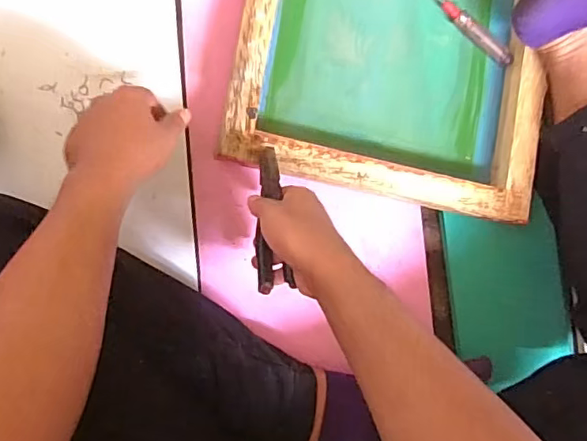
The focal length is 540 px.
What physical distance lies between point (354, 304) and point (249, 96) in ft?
0.86

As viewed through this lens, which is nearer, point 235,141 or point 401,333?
point 401,333

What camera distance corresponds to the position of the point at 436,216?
664mm

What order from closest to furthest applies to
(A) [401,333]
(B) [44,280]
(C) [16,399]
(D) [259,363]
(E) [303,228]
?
1. (C) [16,399]
2. (B) [44,280]
3. (A) [401,333]
4. (E) [303,228]
5. (D) [259,363]

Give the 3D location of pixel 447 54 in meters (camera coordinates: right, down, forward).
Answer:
(0.185, -0.203, 0.656)

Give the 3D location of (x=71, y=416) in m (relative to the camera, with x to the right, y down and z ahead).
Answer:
(-0.148, 0.129, 0.357)

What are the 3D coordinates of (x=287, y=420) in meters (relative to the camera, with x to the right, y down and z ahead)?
(-0.007, 0.198, 0.548)

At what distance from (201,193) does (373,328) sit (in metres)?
0.27

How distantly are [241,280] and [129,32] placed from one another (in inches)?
11.94

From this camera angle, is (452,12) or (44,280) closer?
(44,280)

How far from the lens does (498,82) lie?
669 mm

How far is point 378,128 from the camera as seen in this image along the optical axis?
0.64m

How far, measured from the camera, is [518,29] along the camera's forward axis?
640mm

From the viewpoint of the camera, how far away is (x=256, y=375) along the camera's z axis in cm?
55.7

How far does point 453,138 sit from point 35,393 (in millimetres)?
521

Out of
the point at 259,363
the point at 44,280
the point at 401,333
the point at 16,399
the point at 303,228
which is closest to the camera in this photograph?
the point at 16,399

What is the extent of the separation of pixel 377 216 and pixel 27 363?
1.386ft

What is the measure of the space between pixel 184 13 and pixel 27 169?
0.798ft

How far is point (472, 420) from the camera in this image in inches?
14.52

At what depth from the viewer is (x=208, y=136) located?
23.41 inches

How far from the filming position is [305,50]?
614mm

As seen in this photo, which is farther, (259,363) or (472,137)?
(472,137)

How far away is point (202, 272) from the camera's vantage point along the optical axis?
0.59 metres
